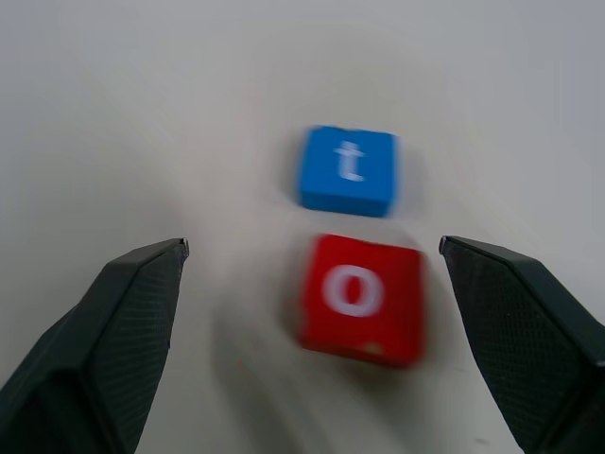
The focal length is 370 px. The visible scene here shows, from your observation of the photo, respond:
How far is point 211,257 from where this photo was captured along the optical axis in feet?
0.380

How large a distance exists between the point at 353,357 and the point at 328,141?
0.070 meters

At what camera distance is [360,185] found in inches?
4.62

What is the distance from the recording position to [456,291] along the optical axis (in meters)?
0.096

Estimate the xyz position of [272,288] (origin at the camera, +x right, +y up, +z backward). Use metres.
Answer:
(-0.007, -0.018, -0.109)

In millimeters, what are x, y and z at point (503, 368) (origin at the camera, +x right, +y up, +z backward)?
(41, -28, -74)

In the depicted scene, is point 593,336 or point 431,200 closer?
point 593,336

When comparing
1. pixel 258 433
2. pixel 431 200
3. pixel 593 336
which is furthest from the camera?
pixel 431 200

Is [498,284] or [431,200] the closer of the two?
[498,284]

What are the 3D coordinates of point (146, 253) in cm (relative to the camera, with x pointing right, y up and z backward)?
(-3.3, -0.6, -8.2)

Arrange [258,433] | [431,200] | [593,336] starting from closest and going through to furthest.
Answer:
[593,336] < [258,433] < [431,200]

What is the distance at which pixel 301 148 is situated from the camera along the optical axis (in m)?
0.142

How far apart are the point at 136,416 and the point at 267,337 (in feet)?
0.129

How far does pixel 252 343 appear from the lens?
3.94 inches

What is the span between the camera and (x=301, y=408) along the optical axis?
0.301ft

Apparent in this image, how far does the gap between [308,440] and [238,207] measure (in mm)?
73

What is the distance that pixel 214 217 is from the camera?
0.412ft

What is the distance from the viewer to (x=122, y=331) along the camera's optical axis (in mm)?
63

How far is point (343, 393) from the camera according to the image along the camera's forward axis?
0.093 m

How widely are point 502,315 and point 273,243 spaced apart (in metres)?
0.067

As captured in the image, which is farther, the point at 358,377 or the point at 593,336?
the point at 358,377

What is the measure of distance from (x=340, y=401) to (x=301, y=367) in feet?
0.042

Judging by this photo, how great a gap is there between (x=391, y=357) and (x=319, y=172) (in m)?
0.060
